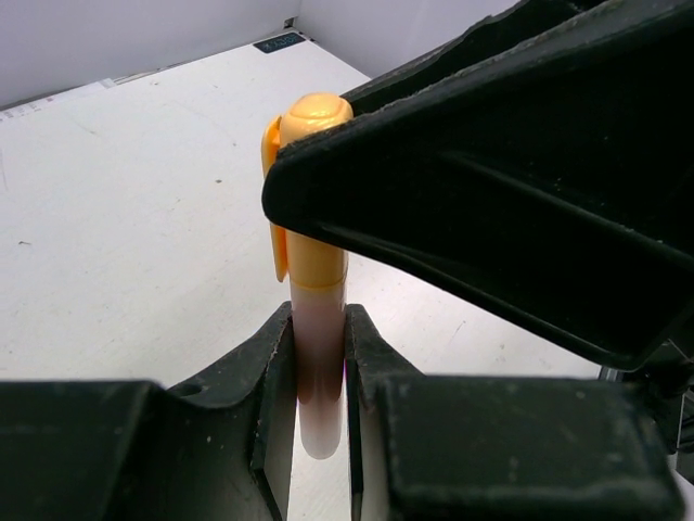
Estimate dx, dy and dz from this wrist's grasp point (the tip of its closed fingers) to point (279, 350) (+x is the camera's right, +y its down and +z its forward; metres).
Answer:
(-0.009, 0.003, -0.049)

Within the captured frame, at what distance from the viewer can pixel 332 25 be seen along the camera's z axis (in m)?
0.800

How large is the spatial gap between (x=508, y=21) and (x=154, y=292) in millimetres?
383

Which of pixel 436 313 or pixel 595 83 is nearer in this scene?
pixel 595 83

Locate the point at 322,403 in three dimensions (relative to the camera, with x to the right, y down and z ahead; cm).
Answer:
(-0.5, 4.3, 13.2)

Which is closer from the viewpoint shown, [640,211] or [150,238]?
[640,211]

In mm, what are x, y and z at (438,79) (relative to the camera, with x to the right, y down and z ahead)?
(23, -43, 100)

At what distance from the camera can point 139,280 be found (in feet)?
1.331

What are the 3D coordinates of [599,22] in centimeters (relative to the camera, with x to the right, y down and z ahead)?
(3.9, -3.6, 6.3)

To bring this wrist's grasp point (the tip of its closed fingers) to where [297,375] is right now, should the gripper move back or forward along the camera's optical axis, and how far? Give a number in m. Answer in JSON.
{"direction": "back", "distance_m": 0.024}

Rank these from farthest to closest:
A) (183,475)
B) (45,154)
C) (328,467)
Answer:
(45,154), (328,467), (183,475)

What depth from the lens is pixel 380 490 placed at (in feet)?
0.131

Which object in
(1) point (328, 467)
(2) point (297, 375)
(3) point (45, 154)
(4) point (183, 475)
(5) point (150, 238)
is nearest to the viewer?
(4) point (183, 475)

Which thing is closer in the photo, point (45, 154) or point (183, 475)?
point (183, 475)

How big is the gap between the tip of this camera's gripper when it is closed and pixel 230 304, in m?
0.284

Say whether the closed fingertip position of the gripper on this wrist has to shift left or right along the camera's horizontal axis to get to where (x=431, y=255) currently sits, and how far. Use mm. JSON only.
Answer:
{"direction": "right", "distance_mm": 24}

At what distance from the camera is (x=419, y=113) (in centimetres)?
7.0

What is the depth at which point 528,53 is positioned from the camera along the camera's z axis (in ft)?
0.214

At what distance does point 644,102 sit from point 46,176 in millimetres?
533

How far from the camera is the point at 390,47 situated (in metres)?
0.757

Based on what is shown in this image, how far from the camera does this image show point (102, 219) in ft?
1.431

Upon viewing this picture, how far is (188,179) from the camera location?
1.636 ft

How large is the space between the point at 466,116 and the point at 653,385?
54.3cm

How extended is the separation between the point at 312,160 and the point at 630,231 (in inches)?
2.23

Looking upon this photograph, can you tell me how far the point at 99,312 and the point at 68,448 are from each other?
0.397 m

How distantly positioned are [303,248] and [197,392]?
39 mm

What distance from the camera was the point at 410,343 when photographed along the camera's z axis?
1.444 ft
